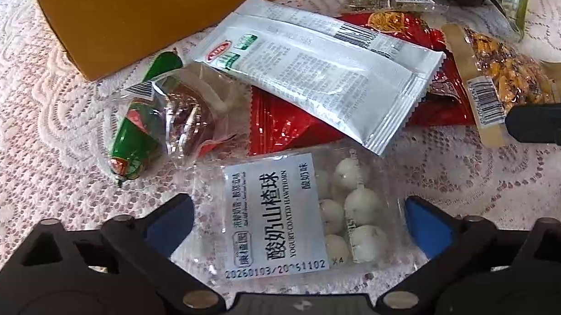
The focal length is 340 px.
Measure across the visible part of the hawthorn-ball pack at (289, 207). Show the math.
Real span ≈ 6.1 cm
Endpoints: (281, 152), (301, 286)
Apparent span = √((301 - 281)² + (286 - 152)²) = 135 px
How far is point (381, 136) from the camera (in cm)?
13.9
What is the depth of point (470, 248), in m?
0.076
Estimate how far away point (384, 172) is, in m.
0.165
